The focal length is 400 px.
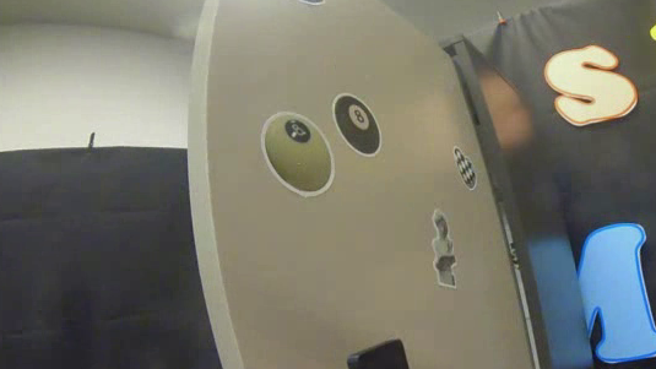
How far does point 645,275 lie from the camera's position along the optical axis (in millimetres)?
552

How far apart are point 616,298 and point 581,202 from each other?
23.4 cm

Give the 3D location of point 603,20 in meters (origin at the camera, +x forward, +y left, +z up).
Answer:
(0.735, -0.581, 0.518)

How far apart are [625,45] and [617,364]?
0.81 m

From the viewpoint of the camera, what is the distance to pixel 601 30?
738 millimetres

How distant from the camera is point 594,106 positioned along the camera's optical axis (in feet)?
2.38

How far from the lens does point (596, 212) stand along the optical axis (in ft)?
2.18

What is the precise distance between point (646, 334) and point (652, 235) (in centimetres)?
21.9

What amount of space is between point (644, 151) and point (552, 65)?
1.097 ft

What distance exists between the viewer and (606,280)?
60.5 centimetres

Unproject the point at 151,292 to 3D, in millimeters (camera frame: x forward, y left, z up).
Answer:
(1058, 528, -305)

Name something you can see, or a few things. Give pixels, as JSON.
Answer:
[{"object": "shoe cabinet door", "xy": [336, 256]}]

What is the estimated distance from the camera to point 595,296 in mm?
610

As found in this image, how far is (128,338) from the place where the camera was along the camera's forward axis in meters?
0.94

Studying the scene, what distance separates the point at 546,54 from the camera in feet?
2.77
